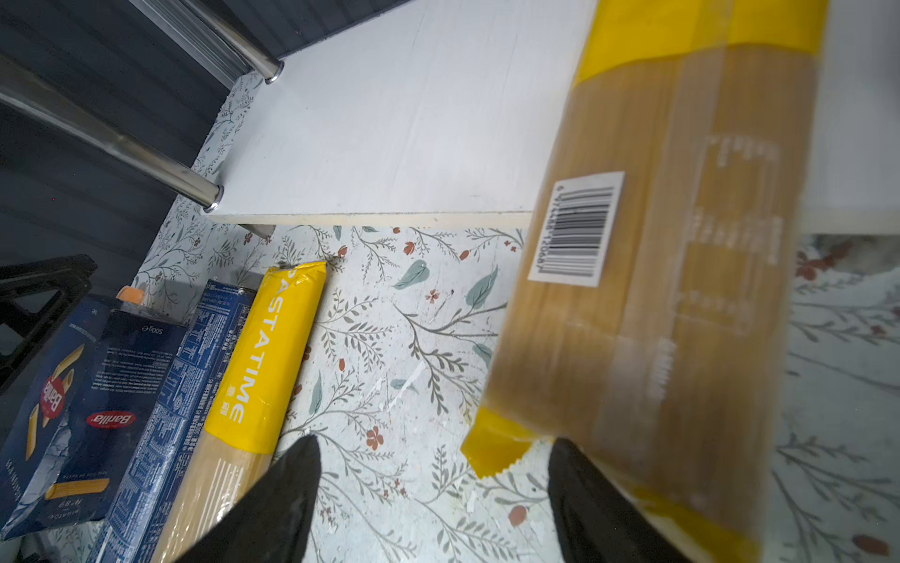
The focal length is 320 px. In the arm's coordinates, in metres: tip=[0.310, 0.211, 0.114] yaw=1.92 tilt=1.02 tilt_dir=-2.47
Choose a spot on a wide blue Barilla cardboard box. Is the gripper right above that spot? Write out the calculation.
Wide blue Barilla cardboard box: pixel (73, 399)
Going straight down, the gripper lands at: (520, 455)
Error right in the picture ≈ -0.406 m
Error up in the picture ≈ 0.038 m
Picture right, in the arm's axes = (cos(yaw), sin(yaw)) = (cos(1.92), sin(1.92)) = (-0.342, 0.940)
Picture up, in the arm's axes = (-sin(yaw), cos(yaw)) = (-0.940, -0.342)
Move = error right * picture right + error up * picture up = -0.406 * (-0.342, 0.940) + 0.038 * (-0.940, -0.342) = (0.103, -0.395) m
Goal = tip + move = (0.310, 0.211) + (0.103, -0.395) = (0.413, -0.184) m
Distance to move = sqrt(0.103^2 + (-0.395)^2) = 0.408 m
Lined up (within 0.02 m)? 0.408 >= 0.02, so no
